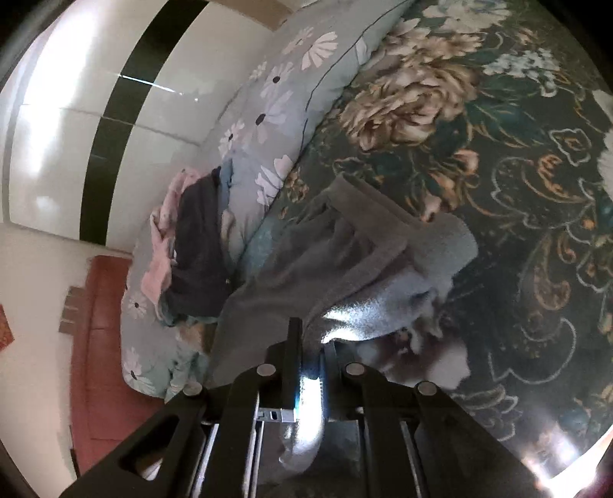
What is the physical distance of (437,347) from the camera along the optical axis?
0.19m

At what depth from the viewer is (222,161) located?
0.78 metres

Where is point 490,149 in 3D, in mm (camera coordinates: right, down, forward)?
(196, -120, 168)

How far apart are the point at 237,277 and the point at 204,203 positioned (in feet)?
0.68

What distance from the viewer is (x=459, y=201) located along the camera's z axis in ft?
0.65

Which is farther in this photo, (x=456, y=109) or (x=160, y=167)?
(x=160, y=167)

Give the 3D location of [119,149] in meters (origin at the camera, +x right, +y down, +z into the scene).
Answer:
(-1.324, -0.805, 1.130)

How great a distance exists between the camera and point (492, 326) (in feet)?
0.51

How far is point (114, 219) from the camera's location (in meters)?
1.41

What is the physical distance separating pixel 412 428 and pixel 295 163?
1.484ft

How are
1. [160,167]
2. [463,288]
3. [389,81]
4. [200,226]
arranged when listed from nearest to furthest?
[463,288] → [389,81] → [200,226] → [160,167]

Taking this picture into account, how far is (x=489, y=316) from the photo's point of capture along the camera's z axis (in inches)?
6.31

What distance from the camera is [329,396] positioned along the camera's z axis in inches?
2.84

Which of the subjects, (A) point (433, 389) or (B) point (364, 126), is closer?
(A) point (433, 389)

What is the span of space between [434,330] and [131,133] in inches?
74.14

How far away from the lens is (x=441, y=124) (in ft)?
0.71

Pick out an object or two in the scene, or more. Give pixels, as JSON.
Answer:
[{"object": "grey knit garment", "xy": [345, 261]}]

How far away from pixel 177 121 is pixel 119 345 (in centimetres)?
146.7
